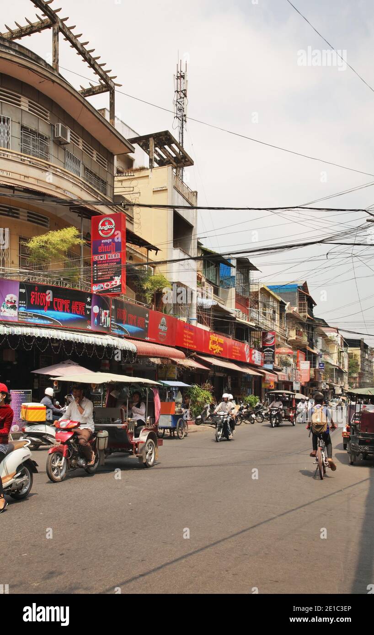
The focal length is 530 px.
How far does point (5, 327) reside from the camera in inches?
631

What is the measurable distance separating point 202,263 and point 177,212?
249 inches

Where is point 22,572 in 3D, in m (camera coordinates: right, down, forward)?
(-1.49, 2.31, 4.76)

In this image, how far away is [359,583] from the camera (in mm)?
4789

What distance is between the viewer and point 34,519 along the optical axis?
22.3 ft

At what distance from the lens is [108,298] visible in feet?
69.2

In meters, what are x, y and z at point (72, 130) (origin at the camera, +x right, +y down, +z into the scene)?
(-4.80, -7.84, 22.05)

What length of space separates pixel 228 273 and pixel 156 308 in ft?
46.3

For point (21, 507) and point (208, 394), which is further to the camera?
point (208, 394)

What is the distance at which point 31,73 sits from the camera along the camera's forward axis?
18453 millimetres

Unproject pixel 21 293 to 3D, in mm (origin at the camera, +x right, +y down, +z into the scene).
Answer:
(-5379, -764, 17078)

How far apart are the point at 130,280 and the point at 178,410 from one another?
28.2 ft

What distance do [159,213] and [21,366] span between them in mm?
15282

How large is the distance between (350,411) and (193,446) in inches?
213

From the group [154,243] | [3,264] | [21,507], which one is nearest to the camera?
[21,507]

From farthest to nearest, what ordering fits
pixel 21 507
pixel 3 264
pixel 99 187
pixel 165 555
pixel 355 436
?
1. pixel 99 187
2. pixel 3 264
3. pixel 355 436
4. pixel 21 507
5. pixel 165 555

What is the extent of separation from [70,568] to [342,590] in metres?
2.45

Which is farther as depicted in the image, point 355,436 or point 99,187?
point 99,187

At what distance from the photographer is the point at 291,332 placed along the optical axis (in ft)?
217

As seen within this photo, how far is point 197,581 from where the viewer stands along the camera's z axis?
4629 millimetres

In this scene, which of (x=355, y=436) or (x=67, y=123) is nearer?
(x=355, y=436)

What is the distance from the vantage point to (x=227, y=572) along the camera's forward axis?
4910 mm

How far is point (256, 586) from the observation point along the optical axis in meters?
4.54
